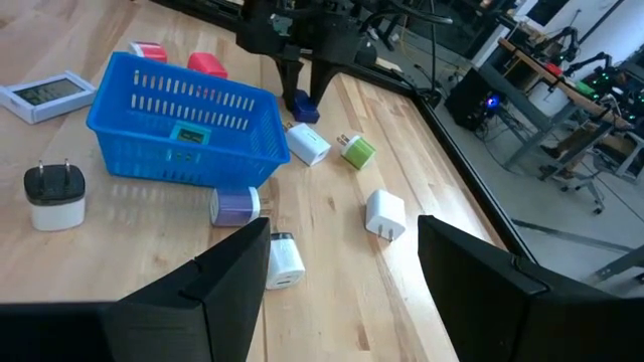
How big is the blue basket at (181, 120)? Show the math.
Real size ≈ 15.2 cm
Edge pixels: (92, 105), (288, 160)
Size in the image = √((288 - 92)² + (160 - 105)²) = 204 px
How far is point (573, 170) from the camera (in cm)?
350.6
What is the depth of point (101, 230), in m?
0.236
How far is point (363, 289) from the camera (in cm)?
30.5
